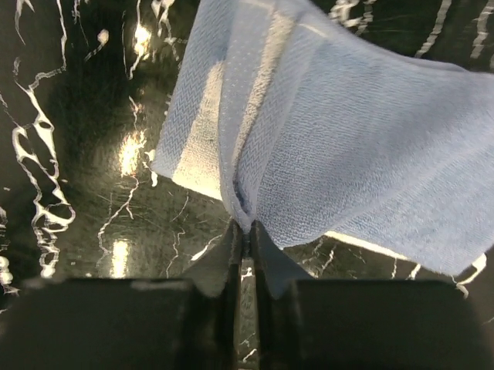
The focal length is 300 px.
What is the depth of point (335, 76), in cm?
16.7
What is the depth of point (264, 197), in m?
0.181
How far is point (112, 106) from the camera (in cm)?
17.7
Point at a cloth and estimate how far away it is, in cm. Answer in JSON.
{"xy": [319, 131], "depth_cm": 17.7}
